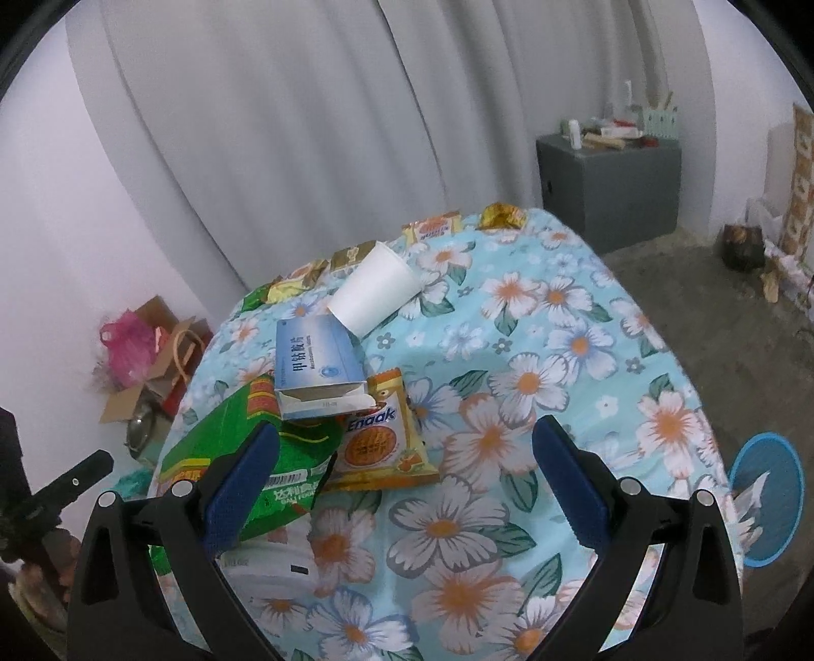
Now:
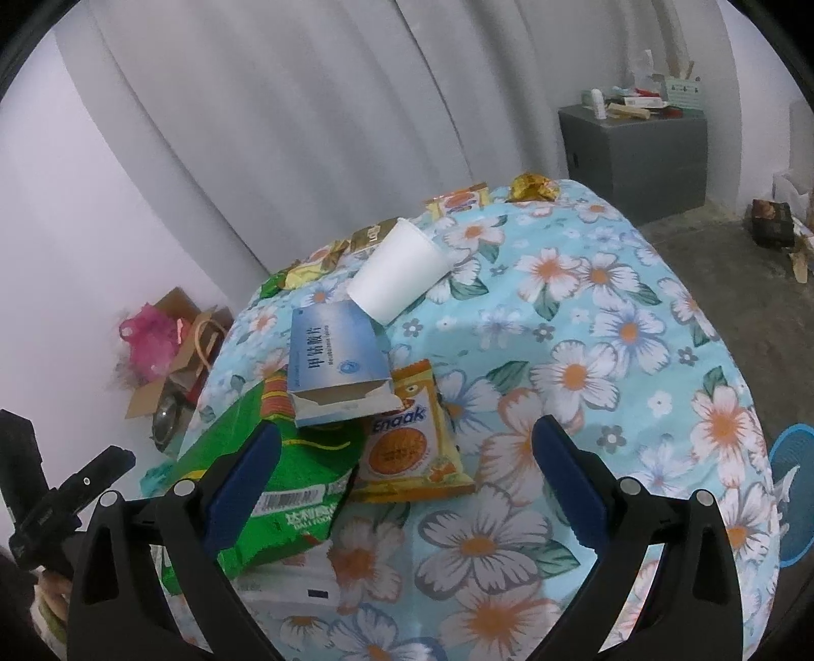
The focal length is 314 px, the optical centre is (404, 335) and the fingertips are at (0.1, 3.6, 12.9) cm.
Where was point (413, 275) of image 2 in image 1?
[388, 293]
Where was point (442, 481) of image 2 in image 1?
[410, 470]
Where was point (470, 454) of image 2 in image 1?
[434, 449]
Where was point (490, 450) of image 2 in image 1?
[452, 445]
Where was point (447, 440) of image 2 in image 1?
[415, 436]
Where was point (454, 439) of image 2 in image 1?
[421, 435]
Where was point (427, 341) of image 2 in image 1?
[398, 353]
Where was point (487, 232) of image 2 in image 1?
[456, 257]
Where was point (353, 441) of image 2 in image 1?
[332, 435]
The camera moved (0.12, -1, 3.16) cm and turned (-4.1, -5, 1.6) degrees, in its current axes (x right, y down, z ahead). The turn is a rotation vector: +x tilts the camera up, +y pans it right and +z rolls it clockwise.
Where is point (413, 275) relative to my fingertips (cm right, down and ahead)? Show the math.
Match in image 1: (388, 293)
Lens distortion: small
With the camera's turn undone = (388, 293) rotated by (4.1, 5, -1.6) degrees = (414, 270)
Parallax in y = 270 - 275 = -5 px, too small to triangulate
Depth: about 26.9 cm
Right of the camera = (x - centre x) * depth / focal length = (413 - 404) * 26.9 / 314 = 0.8 cm
Down from the camera = (y - centre y) * depth / focal length = (275 - 335) * 26.9 / 314 = -5.1 cm
Offset = (right, down, depth) - fingertips = (0.8, -5.1, 26.9) - (0.1, 3.6, 12.9) = (0.7, -8.7, 14.0) cm
Between the fingers? no
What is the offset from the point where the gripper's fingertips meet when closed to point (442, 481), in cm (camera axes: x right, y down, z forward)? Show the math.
Match in image 1: (410, 470)
Lens distortion: small
With the camera's turn undone = (410, 470) rotated by (4.1, 5, -1.6) degrees = (440, 444)
Parallax in y = 444 - 481 = -37 px
Pixels from centre = 444 - 335 = 109 px
Depth = (focal length * move down - pixels from centre * move ahead) / parallax = (314 * (-1) - 109 * 3.16) / (-37) = (-314 - 344.44) / (-37) = -658.44 / (-37) = 17.8 cm
Right of the camera: about 2.4 cm
Down from the camera: about 9.0 cm
Offset = (right, down, depth) - fingertips = (2.4, 9.0, 17.8) - (0.1, 3.6, 12.9) = (2.3, 5.4, 4.9) cm
Between the fingers? no
